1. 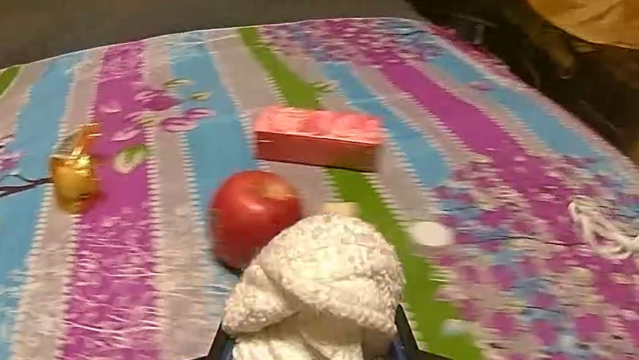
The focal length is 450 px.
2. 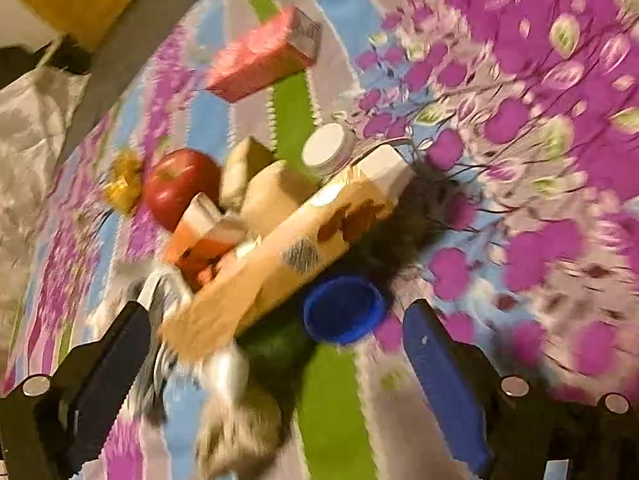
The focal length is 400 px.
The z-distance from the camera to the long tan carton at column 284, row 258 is 7 inches.
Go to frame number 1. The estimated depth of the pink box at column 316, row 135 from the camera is 18 inches.
